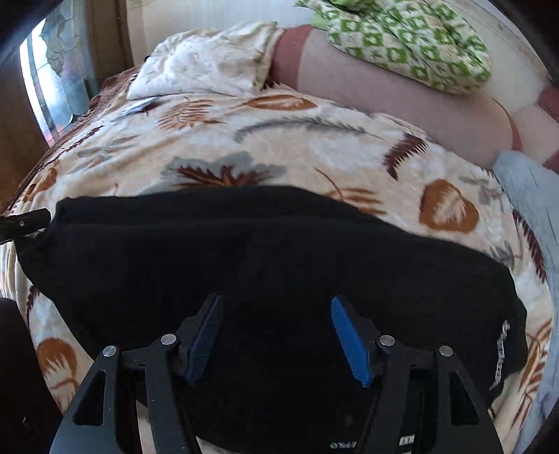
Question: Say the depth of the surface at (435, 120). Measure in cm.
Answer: 34.5

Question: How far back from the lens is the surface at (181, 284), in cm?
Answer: 12.9

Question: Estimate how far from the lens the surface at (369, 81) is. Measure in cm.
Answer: 35.6

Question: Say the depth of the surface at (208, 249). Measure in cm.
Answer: 14.0

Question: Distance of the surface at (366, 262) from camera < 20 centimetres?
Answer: yes

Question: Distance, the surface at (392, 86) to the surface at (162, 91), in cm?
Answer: 54.7

